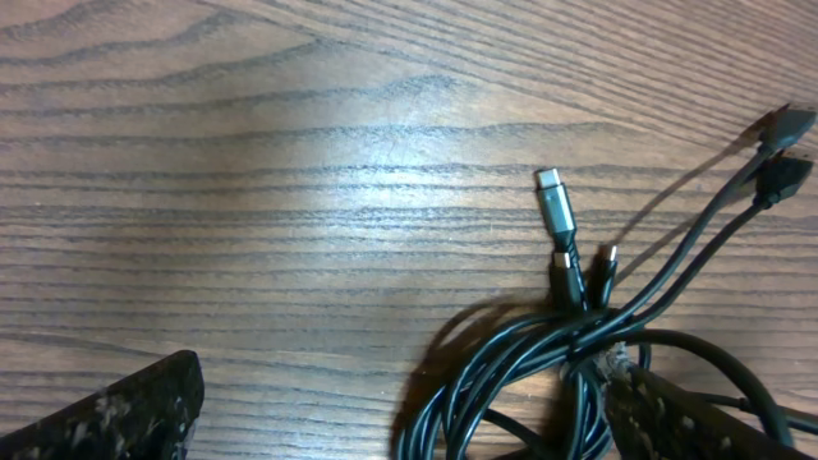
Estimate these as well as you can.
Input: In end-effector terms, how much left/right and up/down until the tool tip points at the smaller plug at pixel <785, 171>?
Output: 0.189 metres to the right, then 0.008 metres up
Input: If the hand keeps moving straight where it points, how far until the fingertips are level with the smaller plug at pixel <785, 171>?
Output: 0.128 metres
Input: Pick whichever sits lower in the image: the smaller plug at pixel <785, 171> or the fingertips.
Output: the fingertips
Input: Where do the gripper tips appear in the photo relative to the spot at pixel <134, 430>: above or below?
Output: above
